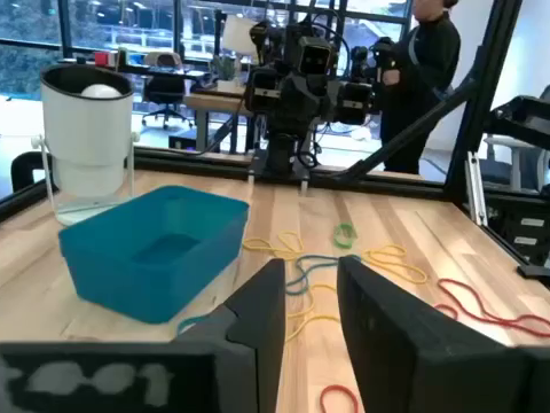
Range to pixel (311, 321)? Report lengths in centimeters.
37.1

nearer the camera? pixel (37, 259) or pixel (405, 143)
pixel (37, 259)

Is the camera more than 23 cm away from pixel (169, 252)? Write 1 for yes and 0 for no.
1

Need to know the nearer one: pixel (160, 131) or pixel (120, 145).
pixel (120, 145)

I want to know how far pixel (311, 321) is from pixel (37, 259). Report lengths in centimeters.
31.8

